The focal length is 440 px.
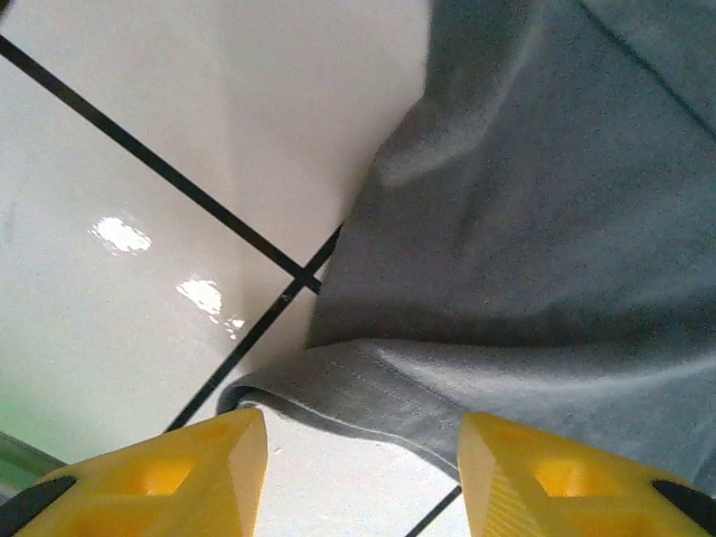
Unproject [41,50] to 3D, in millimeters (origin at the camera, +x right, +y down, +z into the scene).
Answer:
(-78, -54, 108)

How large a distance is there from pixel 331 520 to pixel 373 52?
0.159 meters

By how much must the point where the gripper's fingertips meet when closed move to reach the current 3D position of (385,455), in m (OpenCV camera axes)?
(0.009, 0.032, 0.065)

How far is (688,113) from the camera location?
132 mm

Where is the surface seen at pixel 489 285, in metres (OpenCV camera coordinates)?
(0.043, 0.005, 0.141)

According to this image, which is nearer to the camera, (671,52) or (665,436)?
(671,52)

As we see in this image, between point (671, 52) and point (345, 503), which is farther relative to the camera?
point (345, 503)

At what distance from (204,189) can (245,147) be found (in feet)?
0.054

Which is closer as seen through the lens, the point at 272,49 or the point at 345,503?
the point at 272,49

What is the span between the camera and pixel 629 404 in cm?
16.5

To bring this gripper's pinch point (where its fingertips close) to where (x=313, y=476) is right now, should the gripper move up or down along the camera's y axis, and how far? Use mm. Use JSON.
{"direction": "down", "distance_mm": 39}

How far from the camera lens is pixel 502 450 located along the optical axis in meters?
0.073

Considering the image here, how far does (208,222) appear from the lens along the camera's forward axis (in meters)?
0.126

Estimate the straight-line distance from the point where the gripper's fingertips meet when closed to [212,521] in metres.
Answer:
0.038

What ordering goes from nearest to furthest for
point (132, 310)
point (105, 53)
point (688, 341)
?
point (105, 53), point (132, 310), point (688, 341)

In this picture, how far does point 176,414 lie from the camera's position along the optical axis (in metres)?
0.143

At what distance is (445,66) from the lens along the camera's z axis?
0.121 metres

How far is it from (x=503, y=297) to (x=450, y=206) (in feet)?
0.117

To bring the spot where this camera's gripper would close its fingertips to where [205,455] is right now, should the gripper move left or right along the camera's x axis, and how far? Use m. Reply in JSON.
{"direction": "left", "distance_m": 0.026}

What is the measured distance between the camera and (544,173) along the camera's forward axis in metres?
0.134

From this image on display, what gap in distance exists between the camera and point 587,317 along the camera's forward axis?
0.150 metres

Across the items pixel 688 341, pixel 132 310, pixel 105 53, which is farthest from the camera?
pixel 688 341

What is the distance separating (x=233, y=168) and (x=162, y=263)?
0.035 meters

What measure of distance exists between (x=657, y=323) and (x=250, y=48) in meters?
0.159

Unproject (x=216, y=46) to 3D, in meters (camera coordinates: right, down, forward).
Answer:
(-0.036, -0.058, 0.113)

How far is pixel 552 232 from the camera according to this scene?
0.140 metres
